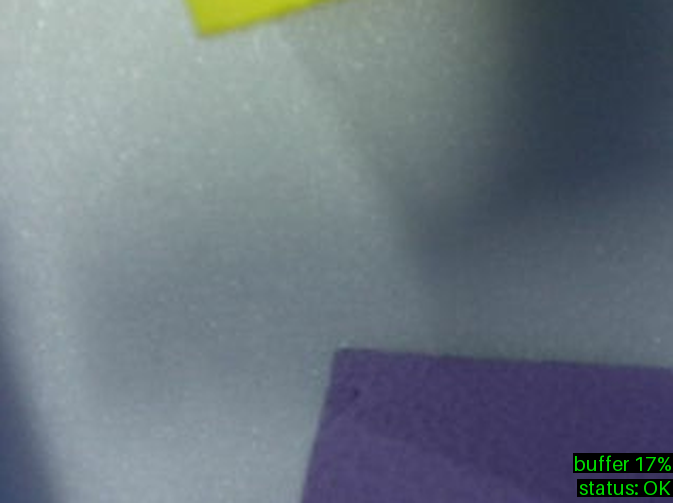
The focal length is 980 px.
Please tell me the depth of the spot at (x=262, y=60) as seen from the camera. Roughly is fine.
Approx. 155 millimeters
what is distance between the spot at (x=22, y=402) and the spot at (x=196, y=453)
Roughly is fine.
Approx. 29 millimeters
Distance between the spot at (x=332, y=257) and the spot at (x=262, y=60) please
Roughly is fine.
Approx. 33 millimeters
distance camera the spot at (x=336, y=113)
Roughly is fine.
Approx. 156 millimeters
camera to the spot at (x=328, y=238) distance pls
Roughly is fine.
Approx. 160 millimeters
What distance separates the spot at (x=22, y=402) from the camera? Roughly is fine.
Approx. 170 millimeters
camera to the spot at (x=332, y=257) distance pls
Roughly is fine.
Approx. 161 millimeters
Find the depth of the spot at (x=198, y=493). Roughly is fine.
Approx. 171 millimeters
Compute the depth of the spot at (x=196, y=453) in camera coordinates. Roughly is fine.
Approx. 169 millimeters
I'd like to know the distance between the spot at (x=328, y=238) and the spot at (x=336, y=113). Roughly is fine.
Approx. 20 millimeters
